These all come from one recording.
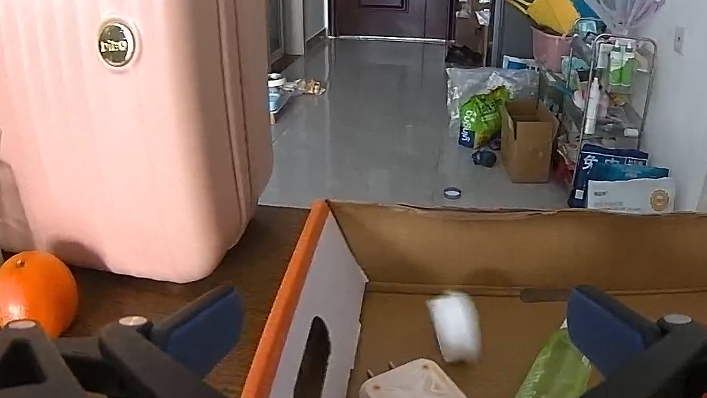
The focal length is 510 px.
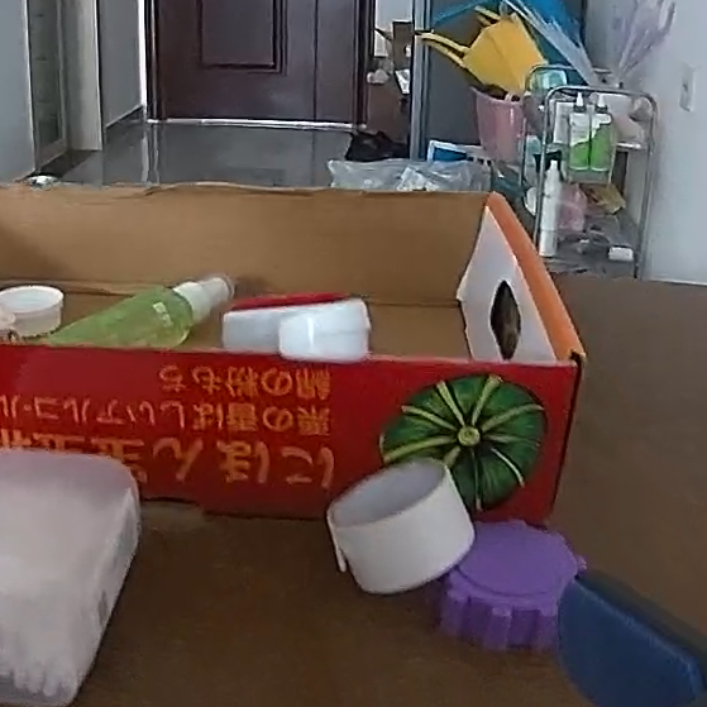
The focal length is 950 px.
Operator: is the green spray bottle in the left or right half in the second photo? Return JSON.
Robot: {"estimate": "left"}
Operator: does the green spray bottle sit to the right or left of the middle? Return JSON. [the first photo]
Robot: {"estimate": "right"}
